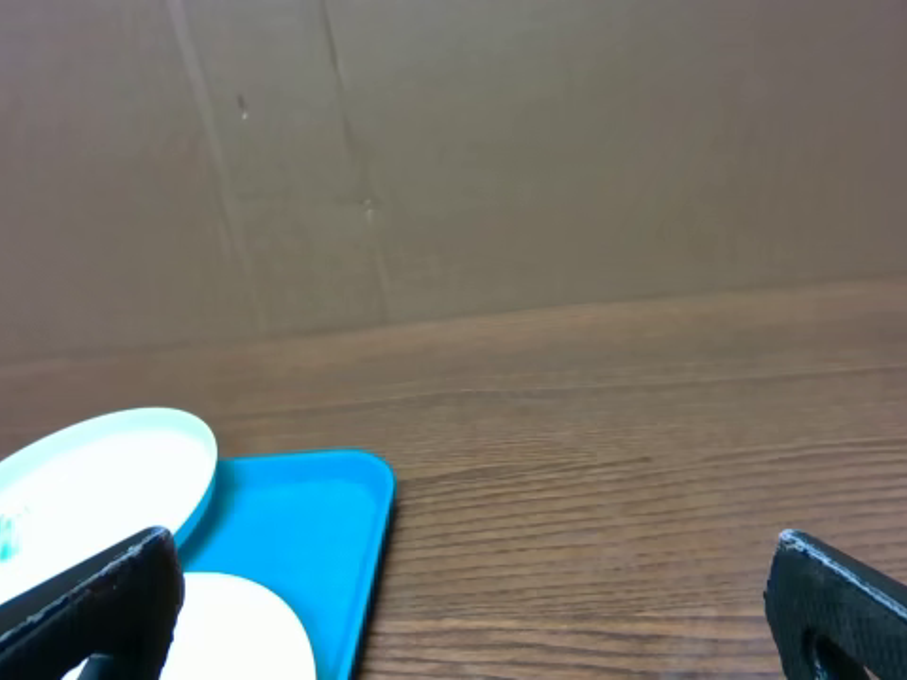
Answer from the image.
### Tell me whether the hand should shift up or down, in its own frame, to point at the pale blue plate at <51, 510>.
It's down.

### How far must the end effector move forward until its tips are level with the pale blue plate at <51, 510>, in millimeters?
About 255 mm, forward only.

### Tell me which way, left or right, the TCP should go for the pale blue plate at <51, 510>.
Left, that's it.

